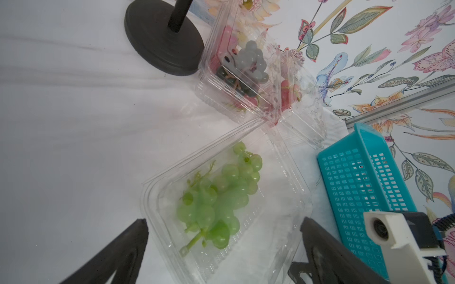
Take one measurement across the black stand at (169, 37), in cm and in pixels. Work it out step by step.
True size ≈ 10.5 cm
Opposite edges: (128, 37), (201, 37)
Apparent size = 201 − 128 = 73 px
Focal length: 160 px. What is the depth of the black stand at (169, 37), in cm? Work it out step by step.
Distance from the camera = focal length × true size ÷ apparent size = 160 × 10.5 ÷ 73 = 23.0 cm
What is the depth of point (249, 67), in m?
0.212
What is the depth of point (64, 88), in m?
0.146
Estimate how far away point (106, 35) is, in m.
0.185
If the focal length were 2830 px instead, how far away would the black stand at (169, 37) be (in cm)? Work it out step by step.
Distance from the camera = focal length × true size ÷ apparent size = 2830 × 10.5 ÷ 73 = 407.1 cm
